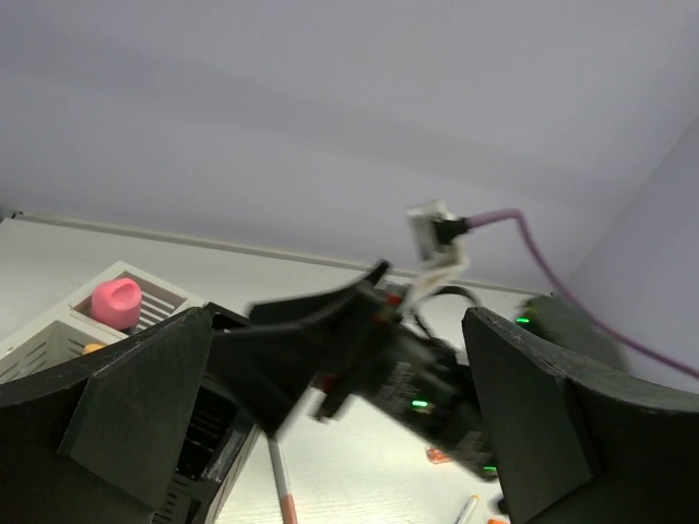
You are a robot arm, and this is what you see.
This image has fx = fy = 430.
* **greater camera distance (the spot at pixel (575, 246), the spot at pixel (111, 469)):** The spot at pixel (575, 246).
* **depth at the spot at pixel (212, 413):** 38.9 centimetres.
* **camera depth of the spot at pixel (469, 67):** 69.6 centimetres.
